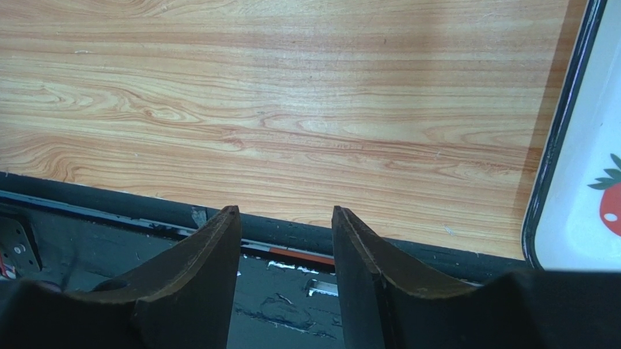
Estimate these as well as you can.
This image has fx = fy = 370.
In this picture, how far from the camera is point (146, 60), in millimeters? Depth: 248 millimeters.
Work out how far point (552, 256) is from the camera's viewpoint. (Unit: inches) It's roughly 8.3 inches from the lens.
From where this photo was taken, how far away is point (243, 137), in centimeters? About 25.2 centimeters from the camera.
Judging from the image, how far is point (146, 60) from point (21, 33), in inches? My estimate is 4.6 inches.
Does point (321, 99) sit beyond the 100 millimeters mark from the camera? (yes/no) Yes
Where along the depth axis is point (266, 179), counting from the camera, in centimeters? Somewhere near 26.2 centimeters.
